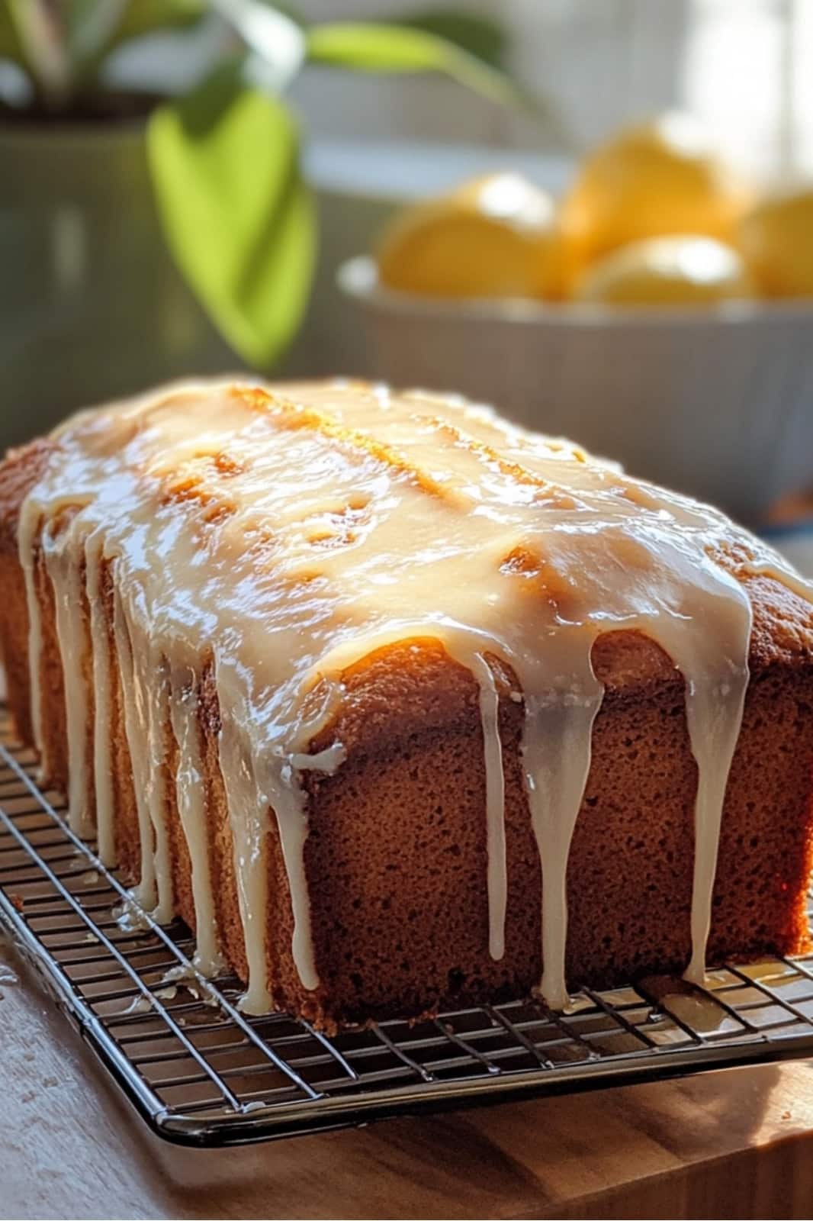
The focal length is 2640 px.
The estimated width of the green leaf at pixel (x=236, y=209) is 6.2 cm.
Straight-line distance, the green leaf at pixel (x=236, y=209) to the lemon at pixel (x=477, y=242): 12.4 cm.
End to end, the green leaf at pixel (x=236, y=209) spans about 12.2 cm.
